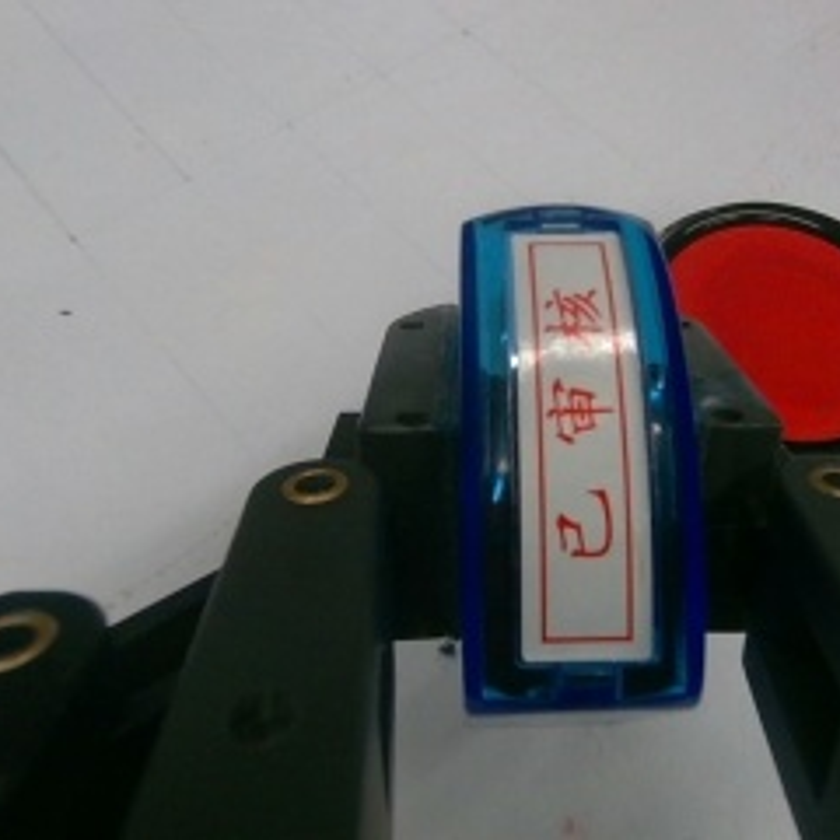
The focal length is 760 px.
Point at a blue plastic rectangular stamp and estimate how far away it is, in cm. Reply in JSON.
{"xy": [579, 495], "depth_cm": 8.1}
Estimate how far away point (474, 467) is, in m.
0.082
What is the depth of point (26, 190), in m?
0.182
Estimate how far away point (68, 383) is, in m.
0.160
